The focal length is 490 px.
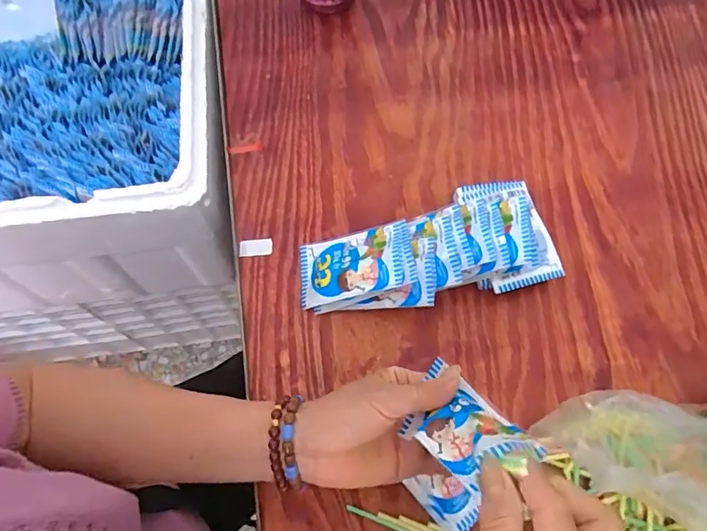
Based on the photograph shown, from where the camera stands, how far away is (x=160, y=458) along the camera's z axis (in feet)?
1.129

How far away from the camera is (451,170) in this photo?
523 mm

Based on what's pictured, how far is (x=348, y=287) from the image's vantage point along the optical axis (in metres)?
0.447

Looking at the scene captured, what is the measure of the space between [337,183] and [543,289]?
0.754 feet

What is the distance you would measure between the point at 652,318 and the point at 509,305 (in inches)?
5.24

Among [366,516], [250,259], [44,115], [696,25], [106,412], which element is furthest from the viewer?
[44,115]

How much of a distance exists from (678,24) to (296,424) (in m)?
0.651

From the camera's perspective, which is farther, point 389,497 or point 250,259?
point 250,259

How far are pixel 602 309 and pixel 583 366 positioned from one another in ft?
0.198

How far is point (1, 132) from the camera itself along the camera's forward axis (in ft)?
2.189

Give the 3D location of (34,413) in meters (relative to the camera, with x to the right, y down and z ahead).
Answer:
(-0.219, 0.101, 0.338)

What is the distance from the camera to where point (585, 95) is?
0.568 meters

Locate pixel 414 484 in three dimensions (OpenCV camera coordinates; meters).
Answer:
(0.049, 0.175, 0.396)

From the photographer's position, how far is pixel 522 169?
52.8 centimetres

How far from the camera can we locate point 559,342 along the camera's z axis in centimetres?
45.2

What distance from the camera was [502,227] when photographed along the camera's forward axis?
0.441m

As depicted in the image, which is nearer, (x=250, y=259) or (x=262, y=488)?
(x=262, y=488)

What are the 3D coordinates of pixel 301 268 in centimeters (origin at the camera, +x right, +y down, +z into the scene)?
(-5.0, 0.3, 48.0)

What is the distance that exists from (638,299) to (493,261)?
15.5 cm

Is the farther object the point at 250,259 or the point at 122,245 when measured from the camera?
the point at 122,245

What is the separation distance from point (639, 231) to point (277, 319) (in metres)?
0.368

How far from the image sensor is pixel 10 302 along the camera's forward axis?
622mm

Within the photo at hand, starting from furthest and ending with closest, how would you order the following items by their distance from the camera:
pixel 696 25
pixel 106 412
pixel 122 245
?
pixel 696 25
pixel 122 245
pixel 106 412
